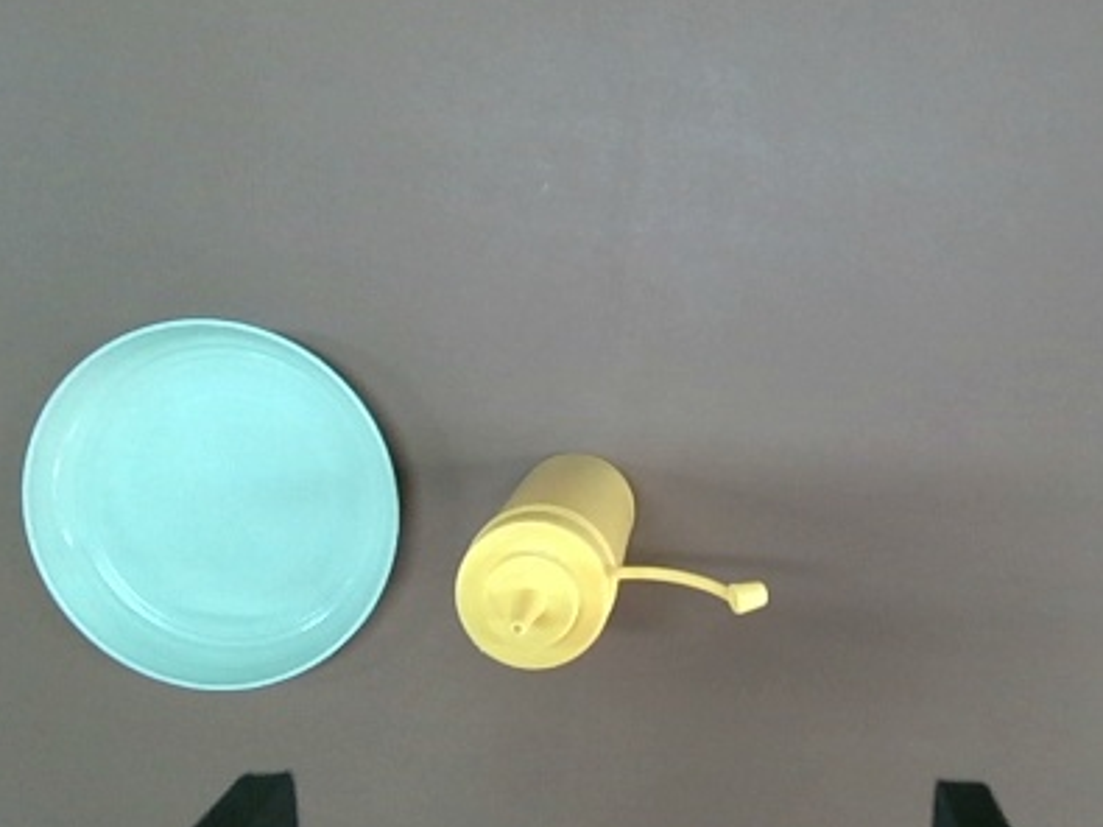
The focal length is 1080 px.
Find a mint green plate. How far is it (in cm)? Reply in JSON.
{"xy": [208, 493], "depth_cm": 58.0}
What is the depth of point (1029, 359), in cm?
57.7
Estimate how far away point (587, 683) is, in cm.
60.0
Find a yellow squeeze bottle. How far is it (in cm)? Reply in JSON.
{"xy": [543, 565], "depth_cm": 41.8}
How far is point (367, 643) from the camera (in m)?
0.598
